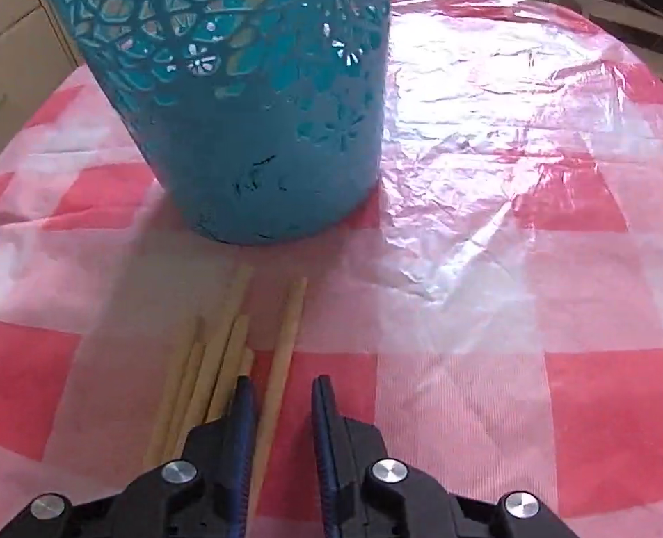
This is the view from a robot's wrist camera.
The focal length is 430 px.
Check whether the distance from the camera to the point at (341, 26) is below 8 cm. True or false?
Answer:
False
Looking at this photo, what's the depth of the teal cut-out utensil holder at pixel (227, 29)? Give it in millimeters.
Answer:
Approx. 95 mm
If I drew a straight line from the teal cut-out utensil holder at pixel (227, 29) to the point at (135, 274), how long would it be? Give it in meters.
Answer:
Approx. 0.111 m
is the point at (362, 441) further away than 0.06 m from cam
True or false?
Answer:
True
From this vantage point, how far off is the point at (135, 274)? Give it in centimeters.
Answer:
Approx. 16.6 cm
